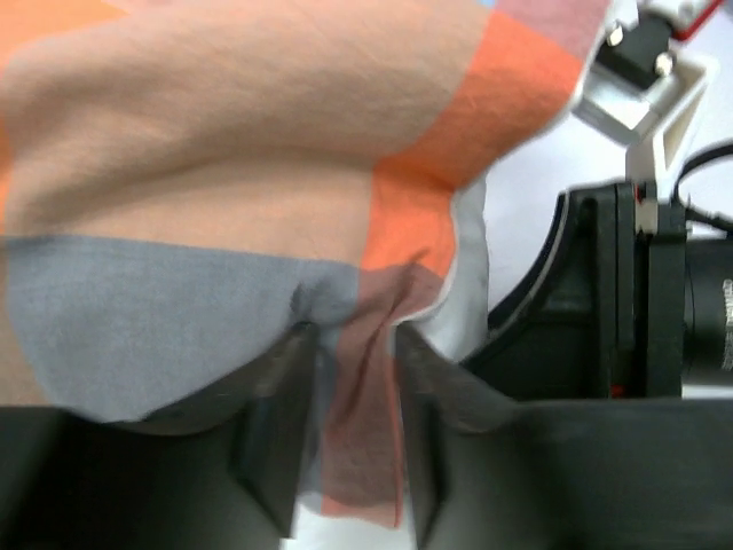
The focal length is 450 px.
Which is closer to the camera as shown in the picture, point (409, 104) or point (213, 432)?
point (213, 432)

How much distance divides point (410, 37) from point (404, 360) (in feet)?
0.312

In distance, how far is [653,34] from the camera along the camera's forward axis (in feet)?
0.500

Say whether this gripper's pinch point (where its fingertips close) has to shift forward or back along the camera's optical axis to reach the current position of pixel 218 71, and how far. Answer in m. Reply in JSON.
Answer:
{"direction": "back", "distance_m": 0.033}

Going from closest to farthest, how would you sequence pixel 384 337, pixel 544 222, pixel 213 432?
pixel 213 432 < pixel 384 337 < pixel 544 222

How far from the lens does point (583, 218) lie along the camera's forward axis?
5.44 inches

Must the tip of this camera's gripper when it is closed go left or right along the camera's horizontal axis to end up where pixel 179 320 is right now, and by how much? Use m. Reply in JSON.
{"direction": "left", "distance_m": 0.055}

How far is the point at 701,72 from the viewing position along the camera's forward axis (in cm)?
15.0

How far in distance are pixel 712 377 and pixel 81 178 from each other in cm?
20.3

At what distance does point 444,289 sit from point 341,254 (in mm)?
39

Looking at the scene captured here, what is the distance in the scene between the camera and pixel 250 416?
7.9 cm

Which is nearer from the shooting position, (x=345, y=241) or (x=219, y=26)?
(x=219, y=26)

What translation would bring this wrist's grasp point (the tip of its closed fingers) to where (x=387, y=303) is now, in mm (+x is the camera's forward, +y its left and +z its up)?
(2, -12, 9)

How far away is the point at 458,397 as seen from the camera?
0.085 m

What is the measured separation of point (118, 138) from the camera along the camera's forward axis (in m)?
0.125

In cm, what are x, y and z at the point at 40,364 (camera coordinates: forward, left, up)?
(13.8, 10.3, -2.6)

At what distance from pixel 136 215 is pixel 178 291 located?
2.7cm

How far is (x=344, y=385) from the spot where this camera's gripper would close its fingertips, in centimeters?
1.9

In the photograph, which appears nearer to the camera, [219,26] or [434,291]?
[219,26]

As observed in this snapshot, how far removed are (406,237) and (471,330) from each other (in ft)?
0.156

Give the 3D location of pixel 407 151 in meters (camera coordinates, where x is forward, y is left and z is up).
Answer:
(0.142, -0.012, 0.041)

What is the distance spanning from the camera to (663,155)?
151 mm

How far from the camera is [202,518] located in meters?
0.062

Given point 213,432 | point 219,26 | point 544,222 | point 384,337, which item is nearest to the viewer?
point 213,432

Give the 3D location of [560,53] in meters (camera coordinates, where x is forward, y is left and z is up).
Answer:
(0.121, -0.052, 0.062)

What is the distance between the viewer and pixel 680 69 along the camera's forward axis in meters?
0.153

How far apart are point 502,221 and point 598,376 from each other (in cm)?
21.3
